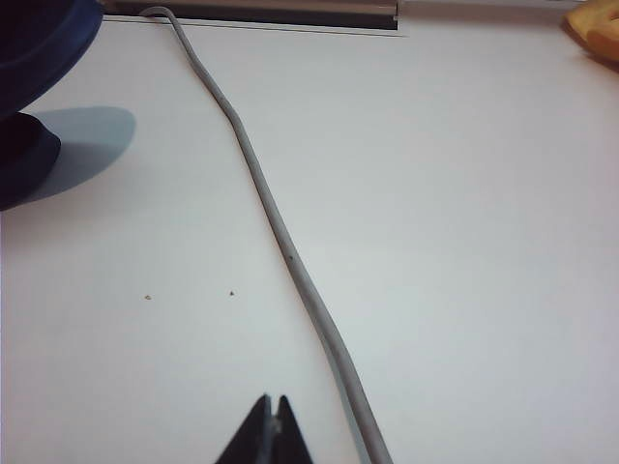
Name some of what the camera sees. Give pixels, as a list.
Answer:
- grey cable (280, 241)

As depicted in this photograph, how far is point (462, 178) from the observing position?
11.82 inches

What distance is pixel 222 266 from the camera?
0.794 feet

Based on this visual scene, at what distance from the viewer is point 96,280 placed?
234 millimetres

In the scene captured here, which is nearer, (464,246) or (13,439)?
(13,439)

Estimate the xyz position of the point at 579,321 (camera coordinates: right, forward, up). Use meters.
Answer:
(0.130, 0.217, -0.045)

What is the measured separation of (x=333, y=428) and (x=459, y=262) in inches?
4.59

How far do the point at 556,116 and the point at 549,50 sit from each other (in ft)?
0.458

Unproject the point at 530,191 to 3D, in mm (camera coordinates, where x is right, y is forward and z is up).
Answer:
(141, 290, 25)

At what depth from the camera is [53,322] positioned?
0.707 feet

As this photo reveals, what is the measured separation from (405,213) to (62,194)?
0.721 ft

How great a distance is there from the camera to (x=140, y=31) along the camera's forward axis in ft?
1.606

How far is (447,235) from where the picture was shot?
0.260 m

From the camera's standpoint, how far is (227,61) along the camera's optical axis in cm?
43.3

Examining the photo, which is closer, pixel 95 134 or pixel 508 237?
pixel 508 237

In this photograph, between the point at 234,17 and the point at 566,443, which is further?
the point at 234,17

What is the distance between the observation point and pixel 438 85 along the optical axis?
0.399m

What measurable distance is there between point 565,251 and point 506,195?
53 millimetres
